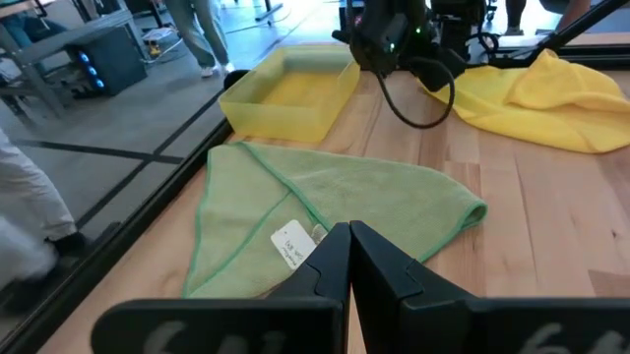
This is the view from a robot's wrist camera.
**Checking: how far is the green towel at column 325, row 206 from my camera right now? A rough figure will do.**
0.39 m.

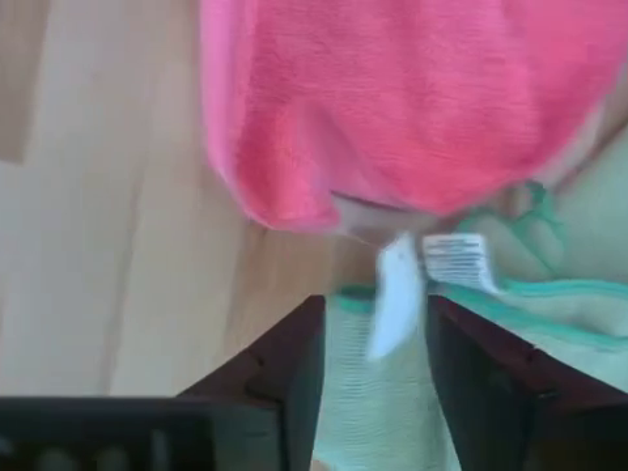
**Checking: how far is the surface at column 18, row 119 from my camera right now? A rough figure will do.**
0.17 m.

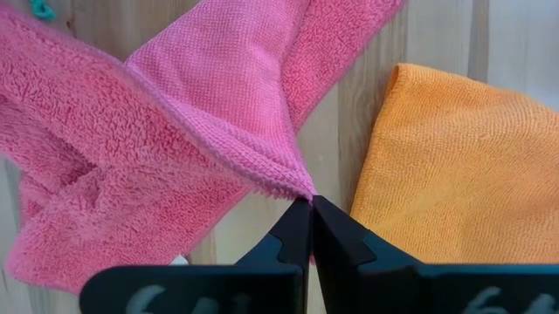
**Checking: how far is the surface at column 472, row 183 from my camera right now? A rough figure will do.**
0.19 m.

